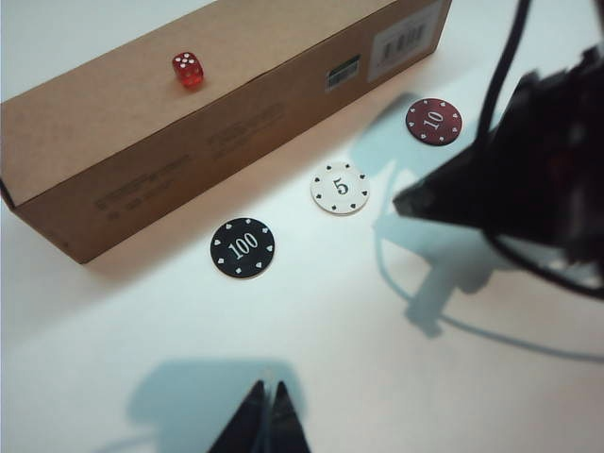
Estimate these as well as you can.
Prompt: What lateral and vertical jog brings the TCP onto the line toward the long brown cardboard box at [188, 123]?
[1] left by 0.055 metres / up by 0.019 metres
[2] right by 0.055 metres / up by 0.019 metres
Response: 1

Prompt: What lateral and vertical jog brings the TCP onto the line toward the red die?
[1] left by 0.054 metres / down by 0.044 metres
[2] right by 0.054 metres / down by 0.044 metres
[3] left by 0.054 metres / up by 0.044 metres
[4] right by 0.054 metres / up by 0.044 metres
Response: 3

Prompt: Determine whether the black chip at [243, 247] is positioned to the right of the gripper in the frame.
[1] Yes
[2] No
Response: 2

Prompt: Measure the sideways offset of the white chip at [339, 188] from the jaws.
[1] left by 0.026 metres
[2] right by 0.026 metres
Response: 2

Prompt: The red chip at [432, 121] is how far from the camera?
[1] 0.550 metres
[2] 0.300 metres
[3] 0.164 metres
Response: 2

